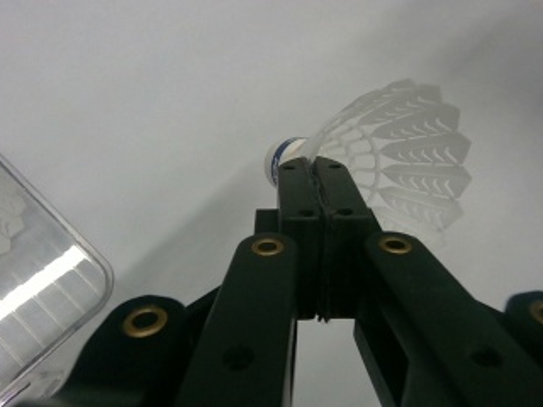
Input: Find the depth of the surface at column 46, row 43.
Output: 24.4 centimeters
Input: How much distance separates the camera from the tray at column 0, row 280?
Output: 18.0 centimeters
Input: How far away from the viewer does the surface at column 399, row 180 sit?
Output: 12.4 centimeters
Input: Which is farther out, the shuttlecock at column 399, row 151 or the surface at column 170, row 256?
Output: The surface at column 170, row 256
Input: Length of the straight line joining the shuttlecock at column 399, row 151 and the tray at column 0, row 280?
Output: 19.1 centimeters
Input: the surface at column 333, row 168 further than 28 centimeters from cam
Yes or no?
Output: No
